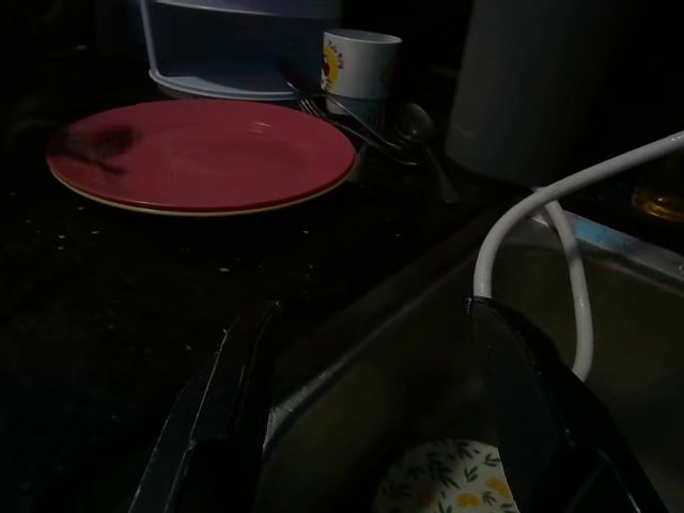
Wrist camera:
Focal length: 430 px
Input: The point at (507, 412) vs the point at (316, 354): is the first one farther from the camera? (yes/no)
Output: No.
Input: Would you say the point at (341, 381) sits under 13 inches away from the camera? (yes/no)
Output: Yes.
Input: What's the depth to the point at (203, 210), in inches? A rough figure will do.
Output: 9
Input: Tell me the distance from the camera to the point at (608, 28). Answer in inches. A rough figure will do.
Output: 12
